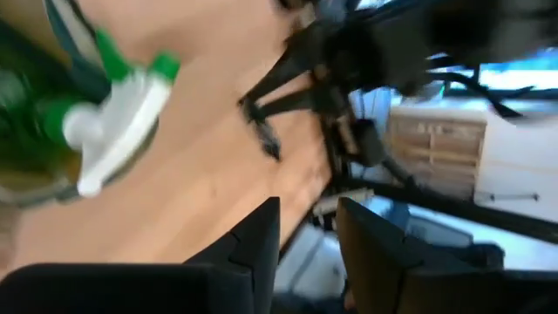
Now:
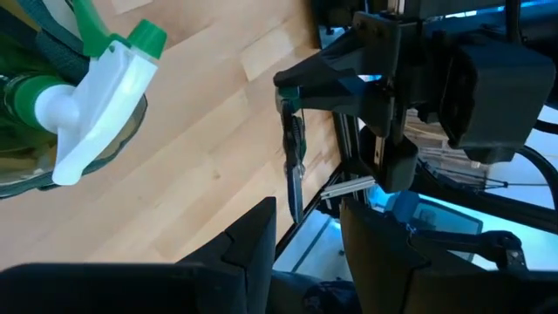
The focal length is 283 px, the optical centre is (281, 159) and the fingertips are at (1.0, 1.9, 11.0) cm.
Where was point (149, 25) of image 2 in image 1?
[166, 57]
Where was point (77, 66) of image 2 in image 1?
[100, 90]
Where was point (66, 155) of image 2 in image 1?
[91, 167]
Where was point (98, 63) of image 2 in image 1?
[120, 87]
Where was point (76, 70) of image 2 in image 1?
[99, 93]
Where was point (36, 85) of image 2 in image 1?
[64, 108]
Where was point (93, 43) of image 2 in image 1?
[115, 70]
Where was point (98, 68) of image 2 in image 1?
[120, 93]
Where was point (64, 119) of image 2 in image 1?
[88, 136]
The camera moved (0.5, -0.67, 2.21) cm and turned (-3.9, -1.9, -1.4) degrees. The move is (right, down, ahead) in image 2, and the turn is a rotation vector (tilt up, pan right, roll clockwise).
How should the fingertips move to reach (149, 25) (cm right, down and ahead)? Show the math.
In image 1: (166, 57)
Lens distortion: small
With the camera's turn undone = (166, 57) rotated by (3.9, 1.9, 1.4) degrees = (177, 33)
Parallax in x = 177 − 149 = 28 px
Pixels from centre = 177 − 281 = -104 px
Depth = (focal length × move right − pixels from centre × move ahead) ÷ parallax = (283 × 0.5 − (-104) × 2.21) ÷ 28 = (141.5 − (-229.84)) ÷ 28 = 371.34 ÷ 28 = 13.3 cm
Right of the camera = (x − centre x) × depth ÷ focal length = (149 − 281) × 13.3 ÷ 283 = -6.2 cm
Down from the camera = (y − centre y) × depth ÷ focal length = (25 − 159) × 13.3 ÷ 283 = -6.3 cm
From the fingertips = (right, down, depth) − fingertips = (-6.2, -6.3, 13.3) − (1.0, 1.9, 11.0) = (-7.2, -8.2, 2.3) cm
Between the fingers? no
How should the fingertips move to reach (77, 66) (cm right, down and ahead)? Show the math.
In image 1: (100, 90)
Lens distortion: small
With the camera's turn undone = (100, 90) rotated by (3.9, 1.9, 1.4) degrees = (112, 67)
Parallax in x = 112 − 77 = 35 px
Pixels from centre = 112 − 281 = -169 px
Depth = (focal length × move right − pixels from centre × move ahead) ÷ parallax = (283 × 0.5 − (-169) × 2.21) ÷ 35 = (141.5 − (-373.49)) ÷ 35 = 514.99 ÷ 35 = 14.7 cm
Right of the camera ≈ -10.8 cm
Down from the camera ≈ -4.9 cm
From the fingertips = (right, down, depth) − fingertips = (-10.8, -4.9, 14.7) − (1.0, 1.9, 11.0) = (-11.8, -6.8, 3.7) cm
Between the fingers? no
